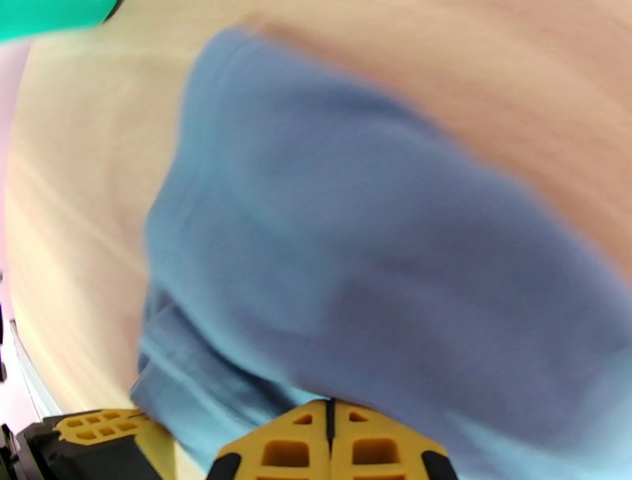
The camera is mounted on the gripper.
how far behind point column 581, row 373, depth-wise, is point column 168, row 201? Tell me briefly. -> Roughly 3.9 cm.
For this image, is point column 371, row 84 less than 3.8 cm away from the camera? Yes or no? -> No.
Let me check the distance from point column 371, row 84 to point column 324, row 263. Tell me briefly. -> Looks like 4.9 cm.
